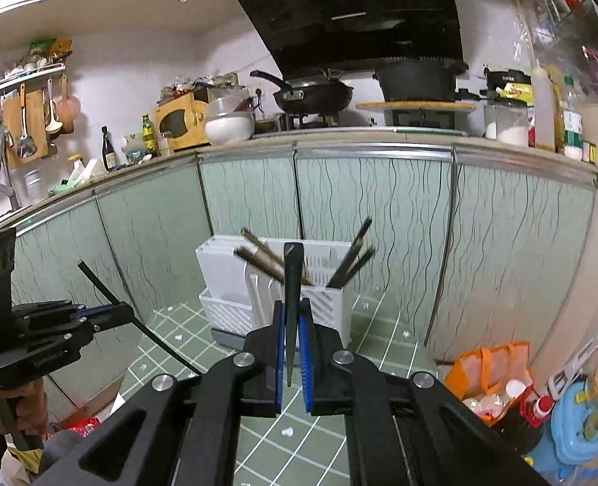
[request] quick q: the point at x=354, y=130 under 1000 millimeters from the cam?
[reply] Yes.
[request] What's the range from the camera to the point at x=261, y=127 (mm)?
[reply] 986
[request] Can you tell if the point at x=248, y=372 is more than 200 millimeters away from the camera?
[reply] No.
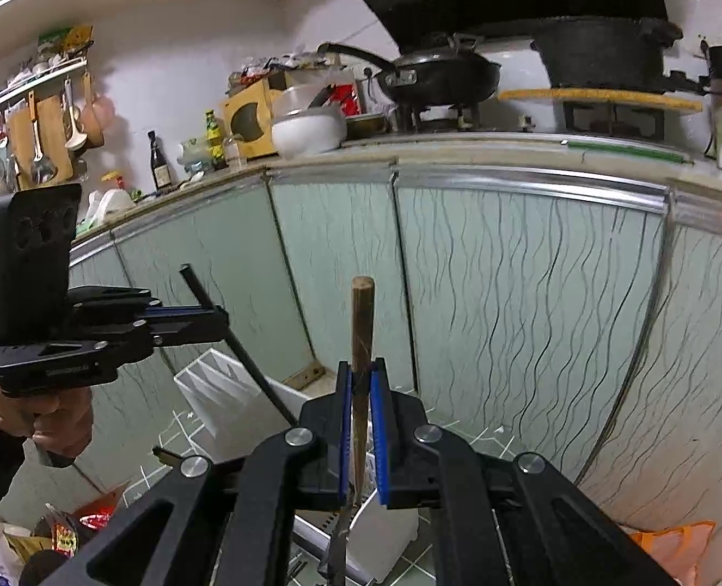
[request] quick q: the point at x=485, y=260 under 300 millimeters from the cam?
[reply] No.
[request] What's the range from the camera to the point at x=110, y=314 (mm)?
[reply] 169
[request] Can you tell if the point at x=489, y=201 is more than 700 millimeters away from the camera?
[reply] No.
